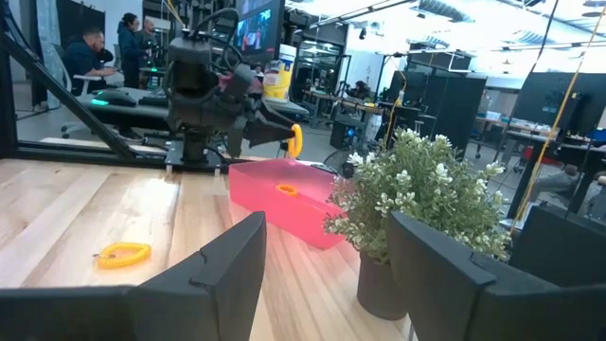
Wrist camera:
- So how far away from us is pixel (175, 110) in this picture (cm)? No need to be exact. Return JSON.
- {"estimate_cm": 50}
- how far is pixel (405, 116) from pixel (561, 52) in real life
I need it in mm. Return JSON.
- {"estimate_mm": 2644}
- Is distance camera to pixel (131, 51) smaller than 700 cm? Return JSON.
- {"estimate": true}
